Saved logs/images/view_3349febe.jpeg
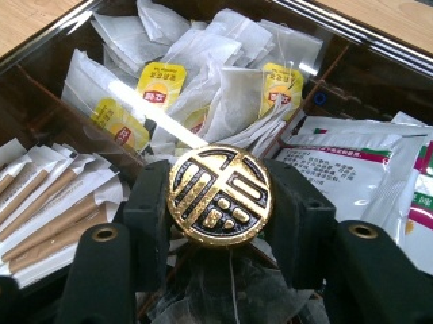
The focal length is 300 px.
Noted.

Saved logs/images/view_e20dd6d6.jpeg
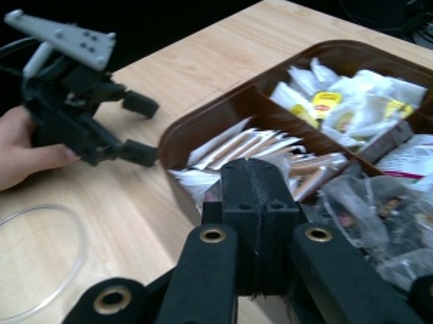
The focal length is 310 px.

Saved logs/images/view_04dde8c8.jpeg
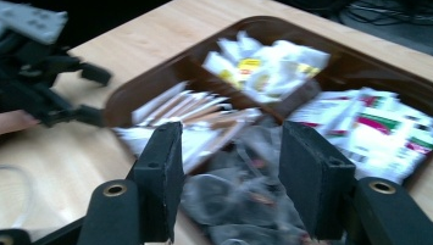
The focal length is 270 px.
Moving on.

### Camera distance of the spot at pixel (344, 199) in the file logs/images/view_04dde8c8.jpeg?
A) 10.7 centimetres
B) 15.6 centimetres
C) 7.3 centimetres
C) 7.3 centimetres

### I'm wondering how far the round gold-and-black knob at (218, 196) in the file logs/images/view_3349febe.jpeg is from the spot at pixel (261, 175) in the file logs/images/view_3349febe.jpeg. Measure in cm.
1.5 centimetres.

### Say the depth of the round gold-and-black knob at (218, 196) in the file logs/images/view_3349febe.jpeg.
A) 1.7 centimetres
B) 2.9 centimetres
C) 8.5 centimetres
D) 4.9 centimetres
C) 8.5 centimetres

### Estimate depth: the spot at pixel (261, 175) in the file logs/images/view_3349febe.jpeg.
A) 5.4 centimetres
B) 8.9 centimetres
B) 8.9 centimetres

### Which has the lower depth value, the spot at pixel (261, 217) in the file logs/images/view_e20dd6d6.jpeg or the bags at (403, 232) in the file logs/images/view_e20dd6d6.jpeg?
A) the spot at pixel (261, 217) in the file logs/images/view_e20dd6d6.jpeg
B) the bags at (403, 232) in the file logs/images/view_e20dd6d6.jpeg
A) the spot at pixel (261, 217) in the file logs/images/view_e20dd6d6.jpeg

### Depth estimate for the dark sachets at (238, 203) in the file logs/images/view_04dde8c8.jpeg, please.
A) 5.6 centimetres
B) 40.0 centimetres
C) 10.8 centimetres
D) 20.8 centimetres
D) 20.8 centimetres

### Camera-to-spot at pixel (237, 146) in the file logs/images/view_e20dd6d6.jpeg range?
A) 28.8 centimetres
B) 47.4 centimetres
A) 28.8 centimetres

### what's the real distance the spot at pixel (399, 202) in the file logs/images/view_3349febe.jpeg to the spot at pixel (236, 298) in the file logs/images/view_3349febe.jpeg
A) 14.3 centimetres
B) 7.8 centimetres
B) 7.8 centimetres

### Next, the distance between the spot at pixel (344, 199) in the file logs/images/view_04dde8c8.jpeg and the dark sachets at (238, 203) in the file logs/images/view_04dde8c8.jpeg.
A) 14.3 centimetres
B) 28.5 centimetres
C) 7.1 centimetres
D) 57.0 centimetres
A) 14.3 centimetres

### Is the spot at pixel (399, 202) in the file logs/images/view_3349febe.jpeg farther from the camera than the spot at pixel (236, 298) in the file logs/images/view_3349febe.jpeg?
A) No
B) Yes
B) Yes

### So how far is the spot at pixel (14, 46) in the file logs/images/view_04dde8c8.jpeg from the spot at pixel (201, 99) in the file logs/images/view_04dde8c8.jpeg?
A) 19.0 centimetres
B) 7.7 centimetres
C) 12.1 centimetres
A) 19.0 centimetres

